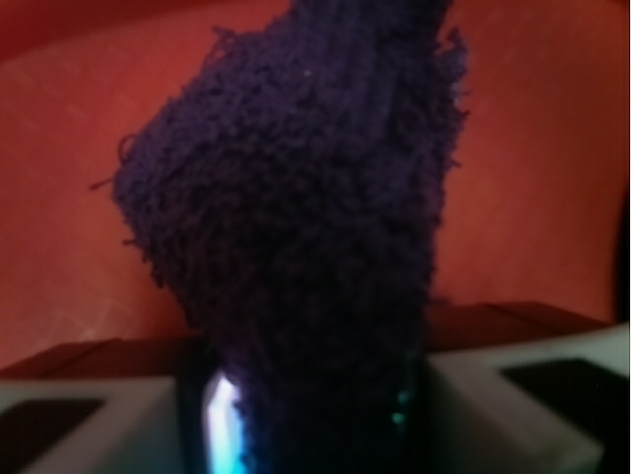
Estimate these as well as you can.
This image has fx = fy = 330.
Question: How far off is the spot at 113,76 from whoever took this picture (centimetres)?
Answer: ~8.8 centimetres

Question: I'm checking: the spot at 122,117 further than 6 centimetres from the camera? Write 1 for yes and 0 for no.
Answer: 1

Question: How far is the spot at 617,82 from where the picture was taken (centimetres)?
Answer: ~9.3 centimetres

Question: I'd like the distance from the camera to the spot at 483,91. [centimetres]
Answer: ~9.4 centimetres

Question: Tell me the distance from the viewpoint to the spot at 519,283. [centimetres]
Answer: ~9.5 centimetres

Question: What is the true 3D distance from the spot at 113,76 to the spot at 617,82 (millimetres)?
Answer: ~159 millimetres

